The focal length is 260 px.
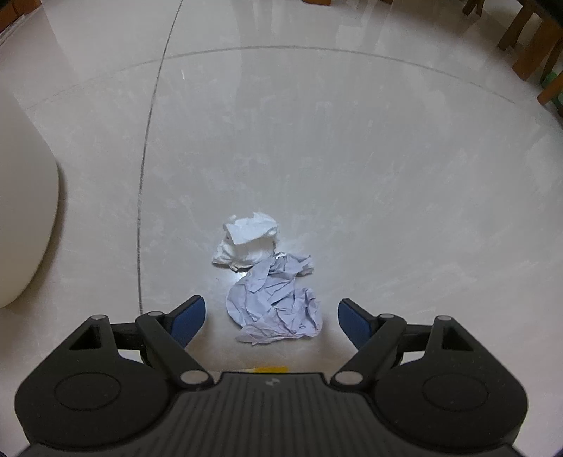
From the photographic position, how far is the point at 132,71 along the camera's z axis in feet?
0.93

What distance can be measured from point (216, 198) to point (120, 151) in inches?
5.09

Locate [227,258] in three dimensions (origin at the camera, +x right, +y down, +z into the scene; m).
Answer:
(-0.037, 0.017, 0.206)

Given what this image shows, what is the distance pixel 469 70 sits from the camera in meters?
0.38

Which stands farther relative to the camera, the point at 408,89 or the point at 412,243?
the point at 408,89

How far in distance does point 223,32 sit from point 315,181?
0.997ft

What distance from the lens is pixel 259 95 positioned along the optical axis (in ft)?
0.89

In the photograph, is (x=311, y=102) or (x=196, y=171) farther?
(x=311, y=102)

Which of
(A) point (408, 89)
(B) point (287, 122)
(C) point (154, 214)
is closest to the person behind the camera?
(C) point (154, 214)

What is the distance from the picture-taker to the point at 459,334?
0.230 feet

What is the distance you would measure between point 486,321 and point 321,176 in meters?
0.24

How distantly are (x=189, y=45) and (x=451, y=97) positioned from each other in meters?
0.42

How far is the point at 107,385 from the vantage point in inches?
1.82

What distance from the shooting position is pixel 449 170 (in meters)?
0.26

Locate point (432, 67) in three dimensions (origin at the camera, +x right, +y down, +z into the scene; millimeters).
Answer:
(284, -306, 344)

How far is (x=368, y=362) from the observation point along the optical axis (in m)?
0.06

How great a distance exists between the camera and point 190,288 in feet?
0.66

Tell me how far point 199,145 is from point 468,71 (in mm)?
577

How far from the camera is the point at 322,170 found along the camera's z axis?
243 millimetres

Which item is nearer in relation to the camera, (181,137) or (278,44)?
(181,137)

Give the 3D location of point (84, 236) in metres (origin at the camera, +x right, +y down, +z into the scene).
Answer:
(-0.184, -0.001, 0.208)

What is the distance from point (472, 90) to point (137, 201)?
0.58 metres

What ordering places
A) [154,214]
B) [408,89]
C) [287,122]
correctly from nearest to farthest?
[154,214] < [287,122] < [408,89]
